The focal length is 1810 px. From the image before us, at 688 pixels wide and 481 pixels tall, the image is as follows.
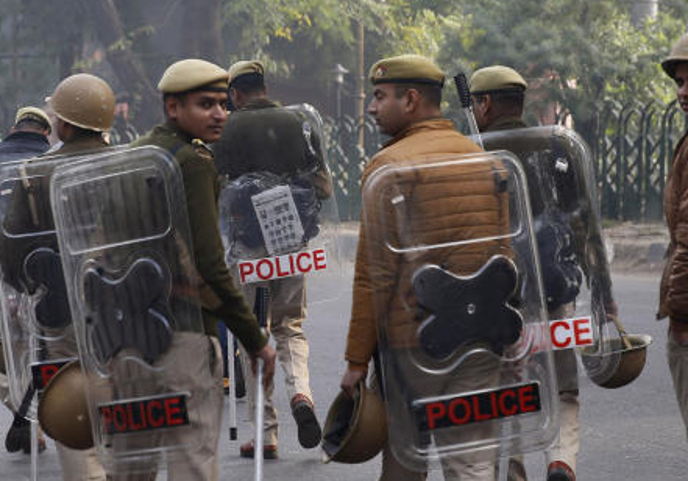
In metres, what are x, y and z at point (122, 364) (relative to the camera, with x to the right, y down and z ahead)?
(-0.70, 0.39, 5.72)

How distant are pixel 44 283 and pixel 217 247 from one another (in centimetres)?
176

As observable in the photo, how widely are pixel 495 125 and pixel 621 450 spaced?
2.45 metres

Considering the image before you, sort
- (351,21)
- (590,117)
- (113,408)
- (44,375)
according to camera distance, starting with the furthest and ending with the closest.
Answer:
(351,21) → (590,117) → (44,375) → (113,408)

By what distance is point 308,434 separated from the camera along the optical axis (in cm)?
667

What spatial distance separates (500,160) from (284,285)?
4.25 m

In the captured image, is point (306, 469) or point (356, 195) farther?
point (356, 195)

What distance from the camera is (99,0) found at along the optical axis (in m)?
38.9

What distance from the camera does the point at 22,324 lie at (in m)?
7.94

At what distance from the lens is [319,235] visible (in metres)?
10.3

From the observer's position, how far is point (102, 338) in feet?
18.8

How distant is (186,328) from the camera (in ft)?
18.7

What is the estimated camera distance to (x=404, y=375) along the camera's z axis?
5.76m

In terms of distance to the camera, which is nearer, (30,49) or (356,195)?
(356,195)

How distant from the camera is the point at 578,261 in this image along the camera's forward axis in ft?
24.5

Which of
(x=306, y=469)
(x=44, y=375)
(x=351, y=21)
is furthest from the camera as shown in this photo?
(x=351, y=21)

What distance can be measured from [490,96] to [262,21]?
96.3 feet

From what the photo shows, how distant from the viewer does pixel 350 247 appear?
20473 mm

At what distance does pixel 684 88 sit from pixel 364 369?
1.45m

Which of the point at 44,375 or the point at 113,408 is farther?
the point at 44,375

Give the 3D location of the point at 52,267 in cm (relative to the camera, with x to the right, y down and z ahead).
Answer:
(-116, 11, 719)

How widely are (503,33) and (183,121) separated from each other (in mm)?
25504

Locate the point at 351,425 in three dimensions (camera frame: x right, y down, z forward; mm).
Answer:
(24, 582, 5701)
